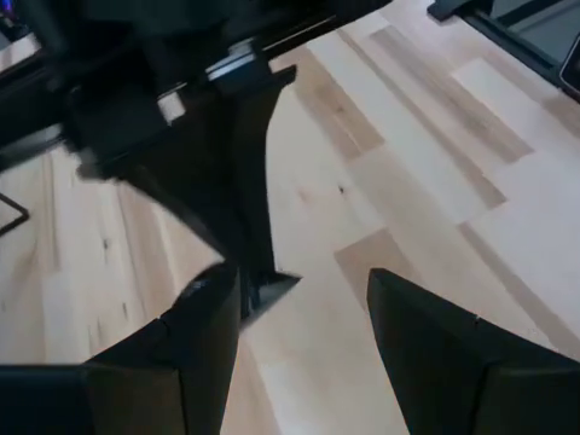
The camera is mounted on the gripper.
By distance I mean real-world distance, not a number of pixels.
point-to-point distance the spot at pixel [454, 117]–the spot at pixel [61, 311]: 39.8 cm.
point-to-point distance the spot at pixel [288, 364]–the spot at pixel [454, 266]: 13.8 cm.
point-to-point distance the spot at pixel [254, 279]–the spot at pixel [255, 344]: 15.7 cm.
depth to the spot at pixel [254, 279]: 15.1 cm.
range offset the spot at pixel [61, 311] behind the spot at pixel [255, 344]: 6.0 cm.
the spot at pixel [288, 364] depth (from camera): 27.9 cm.
